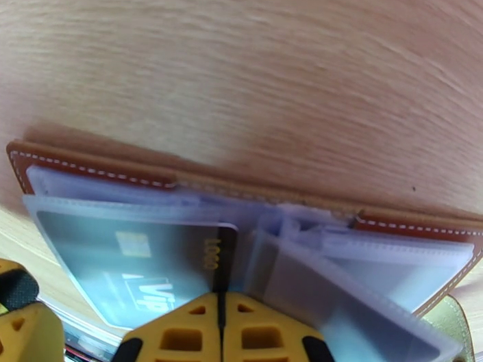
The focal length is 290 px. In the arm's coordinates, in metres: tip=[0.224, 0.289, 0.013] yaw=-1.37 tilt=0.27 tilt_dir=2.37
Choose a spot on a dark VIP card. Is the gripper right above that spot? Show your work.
Dark VIP card: pixel (140, 261)
Going straight down, the gripper lands at: (228, 286)
Gap right in the image ≈ -0.024 m
Gap up in the image ≈ 0.024 m
Image right, in the arm's axes = (cos(yaw), sin(yaw)) = (cos(-1.37), sin(-1.37)) = (0.199, -0.980)
Image up, in the arm's axes = (-sin(yaw), cos(yaw)) = (0.980, 0.199)
Move = gap right × image right + gap up × image up = -0.024 × (0.199, -0.980) + 0.024 × (0.980, 0.199) = (0.019, 0.028) m
Goal = tip + move = (0.224, 0.289) + (0.019, 0.028) = (0.243, 0.317) m
Length of the move = √(0.019² + 0.028²) = 0.034 m
Lined up (within 0.02 m)? 0.034 ≥ 0.02, so no
